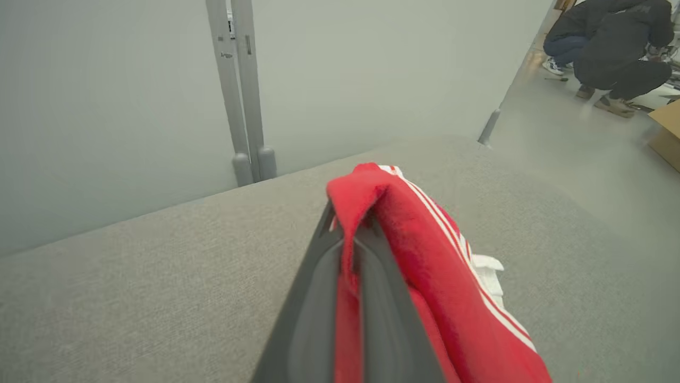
the point at column 114, row 113 depth value (centimetres):
45.4
the point at column 609, row 165 distance from lens (centimetres):
150.7
nearer to lens (the point at column 213, row 224 / the point at column 129, row 292):
point at column 129, row 292
camera-nearest of the point at column 581, row 28 and the point at column 509, row 280:
point at column 509, row 280
distance from the point at column 509, row 280 to the point at column 213, row 224 (centimetres):
37.1
the point at column 521, row 234 distance from lens (centimetres):
36.8
